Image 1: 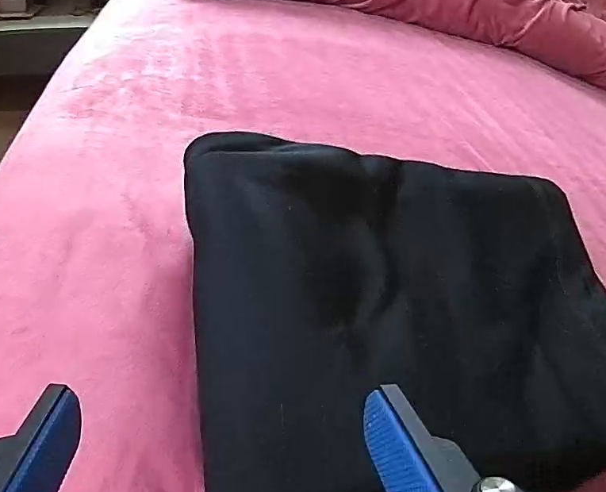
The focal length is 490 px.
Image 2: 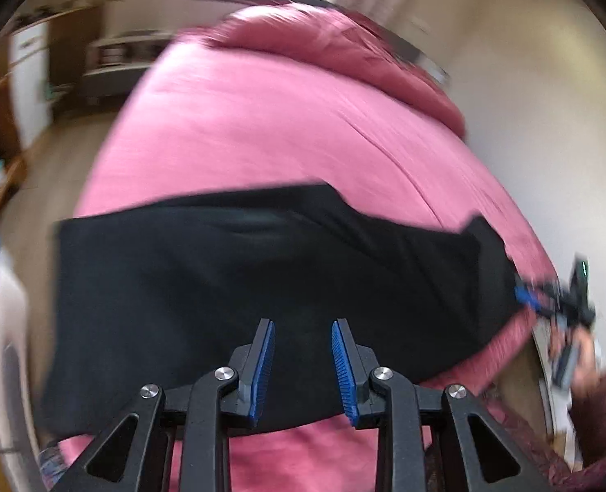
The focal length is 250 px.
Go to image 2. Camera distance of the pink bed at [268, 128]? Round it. 38 centimetres
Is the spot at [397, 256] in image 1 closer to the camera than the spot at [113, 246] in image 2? no
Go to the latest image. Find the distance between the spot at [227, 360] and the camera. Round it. 16 centimetres
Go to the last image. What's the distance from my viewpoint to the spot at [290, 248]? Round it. 22 centimetres
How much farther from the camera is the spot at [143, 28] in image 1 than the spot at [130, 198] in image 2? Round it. 46 centimetres
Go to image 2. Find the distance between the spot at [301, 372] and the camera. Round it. 17 centimetres
